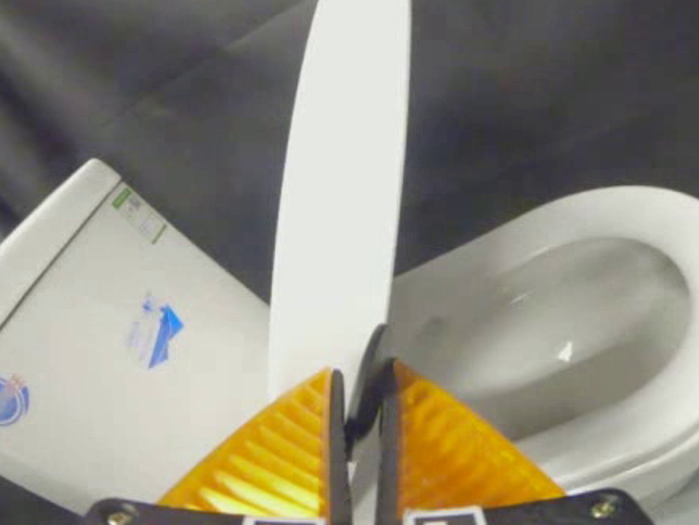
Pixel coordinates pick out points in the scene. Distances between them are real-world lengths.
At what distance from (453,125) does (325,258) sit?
571 millimetres

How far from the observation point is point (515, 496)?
0.293ft

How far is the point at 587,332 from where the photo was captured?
406mm

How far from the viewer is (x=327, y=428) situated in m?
0.12

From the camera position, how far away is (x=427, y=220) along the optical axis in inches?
29.65

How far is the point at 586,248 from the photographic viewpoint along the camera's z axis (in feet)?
1.26

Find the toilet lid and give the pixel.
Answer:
(344, 170)

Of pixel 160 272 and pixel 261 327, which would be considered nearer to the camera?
pixel 160 272

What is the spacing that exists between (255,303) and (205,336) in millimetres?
92

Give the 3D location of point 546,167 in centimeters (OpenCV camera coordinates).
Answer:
(27.4, -14.4, 68.1)

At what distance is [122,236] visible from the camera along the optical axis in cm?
40.5

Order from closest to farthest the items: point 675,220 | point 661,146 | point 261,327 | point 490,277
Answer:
point 675,220 < point 490,277 < point 261,327 < point 661,146

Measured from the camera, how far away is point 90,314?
0.33 metres

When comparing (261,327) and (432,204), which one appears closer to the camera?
(261,327)

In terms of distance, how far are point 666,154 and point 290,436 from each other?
0.75 metres

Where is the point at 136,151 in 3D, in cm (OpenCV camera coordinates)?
(-32.0, -18.0, 72.2)

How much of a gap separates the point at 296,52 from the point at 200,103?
16.0cm

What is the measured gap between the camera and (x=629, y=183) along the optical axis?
68.6cm
